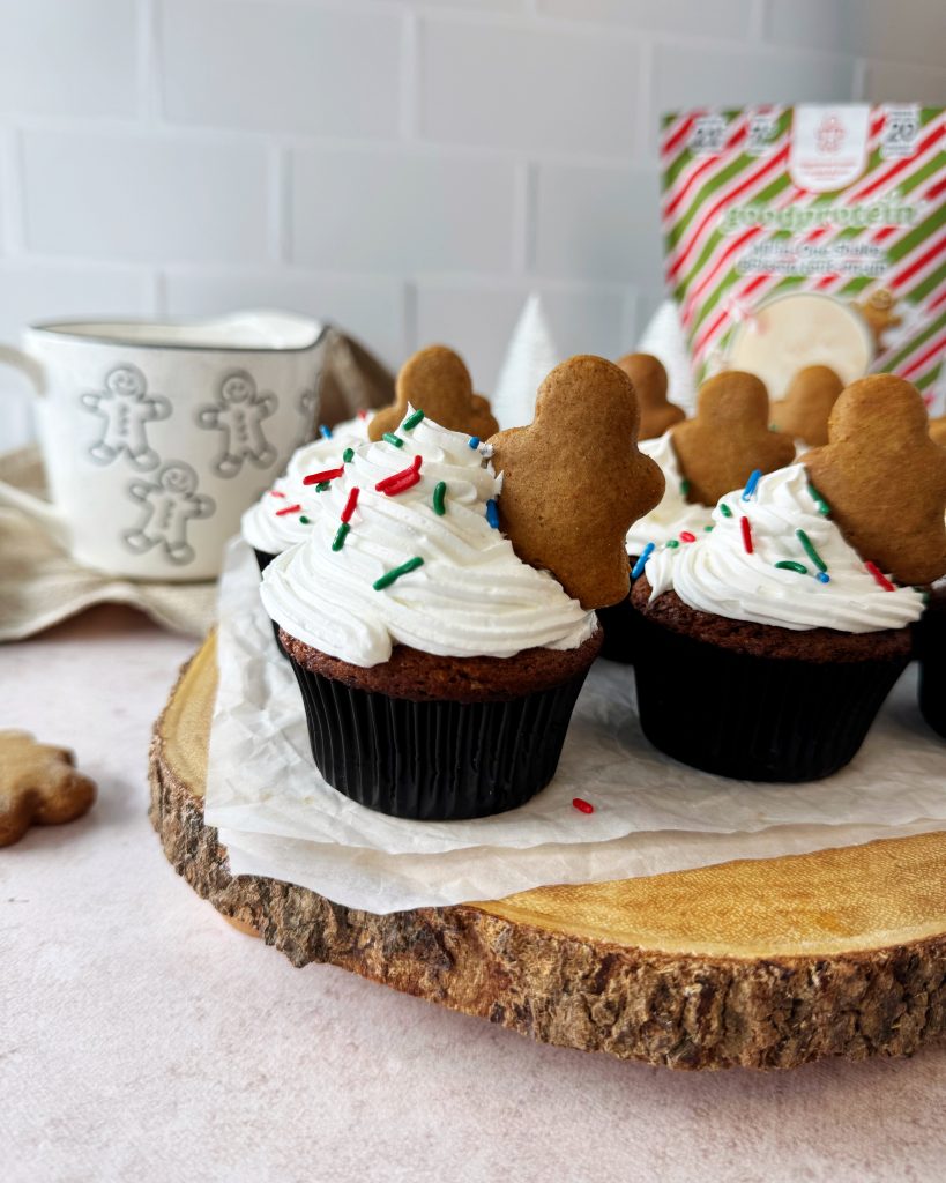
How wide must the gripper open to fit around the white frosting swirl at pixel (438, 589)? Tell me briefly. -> roughly 2.7 inches
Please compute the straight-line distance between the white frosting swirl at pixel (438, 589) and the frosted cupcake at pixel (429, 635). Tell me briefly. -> roughly 0.4 inches
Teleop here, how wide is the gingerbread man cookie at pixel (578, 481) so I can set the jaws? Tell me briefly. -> Something like 1.4 inches.
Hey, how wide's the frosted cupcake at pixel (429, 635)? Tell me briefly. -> Just about 2.4 inches.
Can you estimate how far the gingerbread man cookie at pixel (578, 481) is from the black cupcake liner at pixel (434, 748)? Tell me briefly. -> approx 2.6 inches
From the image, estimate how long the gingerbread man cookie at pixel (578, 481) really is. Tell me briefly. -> Approximately 2.1 inches.
